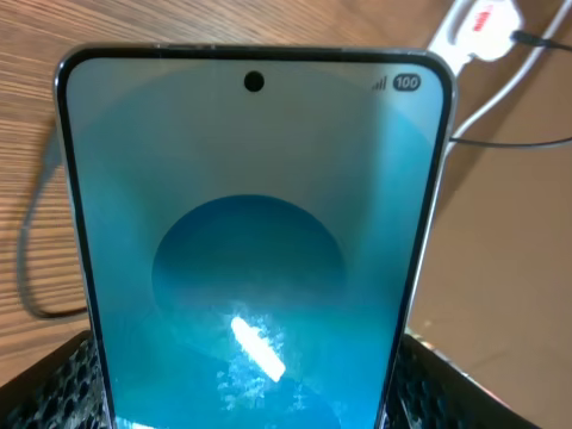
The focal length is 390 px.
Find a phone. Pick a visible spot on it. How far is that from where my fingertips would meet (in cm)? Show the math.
Where the fingertips would meet: at (242, 352), depth ≈ 9.5 cm
Phone: at (252, 153), depth ≈ 7.2 cm
Ahead = object depth − fingertip depth = 7.2 − 9.5 = -2.3 cm
Right of the fingertips ≈ 0.2 cm
Down from the fingertips ≈ -4.5 cm
Distance = √(ahead² + right² + down²) = √((-2.3)² + 0.2² + (-4.5)²) = 5.1 cm
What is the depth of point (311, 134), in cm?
7.1
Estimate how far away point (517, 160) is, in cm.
68.7
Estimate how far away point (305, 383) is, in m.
0.09
